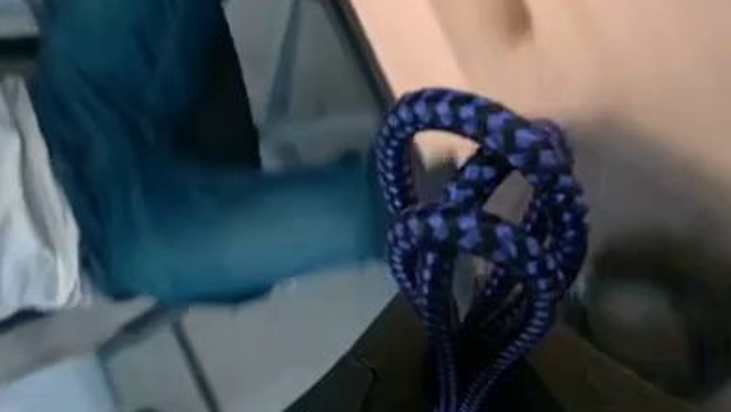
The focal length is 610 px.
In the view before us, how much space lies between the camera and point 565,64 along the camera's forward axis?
0.290 meters

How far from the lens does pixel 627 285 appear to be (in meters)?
0.290

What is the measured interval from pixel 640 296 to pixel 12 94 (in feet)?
2.786

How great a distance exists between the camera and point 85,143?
2.649 feet

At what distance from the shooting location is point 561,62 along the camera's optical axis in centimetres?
29.1

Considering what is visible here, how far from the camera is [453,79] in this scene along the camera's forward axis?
0.328 metres

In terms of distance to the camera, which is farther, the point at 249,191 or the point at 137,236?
the point at 137,236

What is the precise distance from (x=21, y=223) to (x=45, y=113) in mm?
153

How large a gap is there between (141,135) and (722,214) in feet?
2.349

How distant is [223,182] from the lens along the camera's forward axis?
74.4 centimetres

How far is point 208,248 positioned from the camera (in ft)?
2.433

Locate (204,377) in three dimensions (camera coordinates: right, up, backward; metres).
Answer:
(-0.548, -0.584, -2.087)

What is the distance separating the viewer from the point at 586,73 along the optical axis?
28.6 centimetres

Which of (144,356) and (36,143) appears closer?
(36,143)

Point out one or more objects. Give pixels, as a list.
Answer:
- blue-purple cable (477, 214)

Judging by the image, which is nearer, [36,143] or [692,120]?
[692,120]

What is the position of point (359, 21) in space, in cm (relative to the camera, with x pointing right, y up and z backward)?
(-0.3, 10.8, -35.3)

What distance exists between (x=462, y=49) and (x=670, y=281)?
15.5cm
